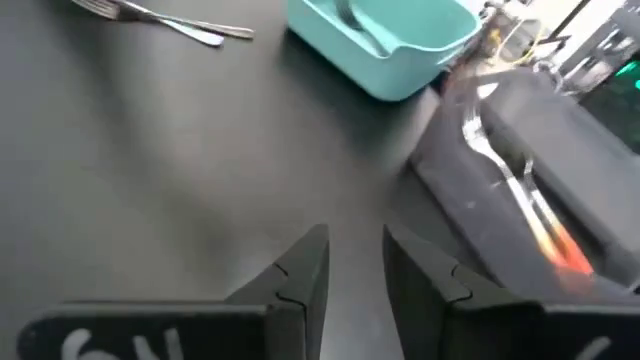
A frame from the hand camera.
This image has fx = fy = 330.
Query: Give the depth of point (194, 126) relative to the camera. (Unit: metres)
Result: Roughly 0.274 m.
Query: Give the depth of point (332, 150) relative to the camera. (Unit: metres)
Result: Roughly 0.302 m.
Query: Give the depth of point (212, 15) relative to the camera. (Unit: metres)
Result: Roughly 0.371 m.
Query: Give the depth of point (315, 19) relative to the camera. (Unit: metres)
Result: Roughly 0.343 m.
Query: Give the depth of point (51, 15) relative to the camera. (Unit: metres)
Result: Roughly 0.302 m.
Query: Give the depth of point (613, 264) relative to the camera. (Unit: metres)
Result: Roughly 0.284 m.
